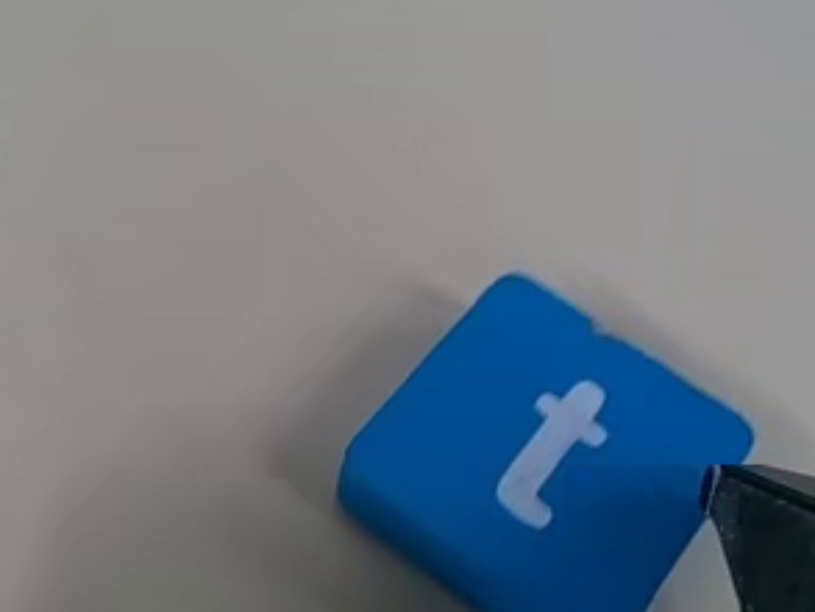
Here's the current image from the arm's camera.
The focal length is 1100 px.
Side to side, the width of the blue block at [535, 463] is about 3 cm.
